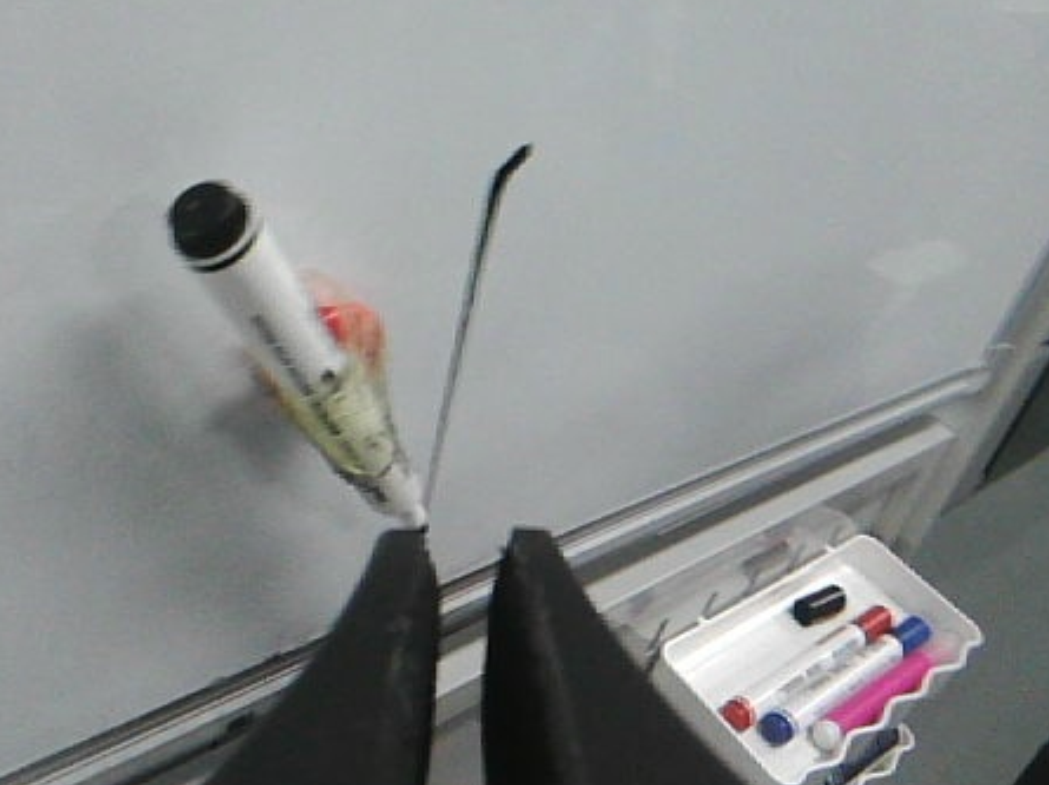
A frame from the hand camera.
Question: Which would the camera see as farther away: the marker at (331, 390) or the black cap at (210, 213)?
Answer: the marker

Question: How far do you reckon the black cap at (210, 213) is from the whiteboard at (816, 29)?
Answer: about 20.3 centimeters

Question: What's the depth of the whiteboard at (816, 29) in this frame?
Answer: about 33.3 centimeters

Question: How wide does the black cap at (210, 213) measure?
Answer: about 1.4 centimeters

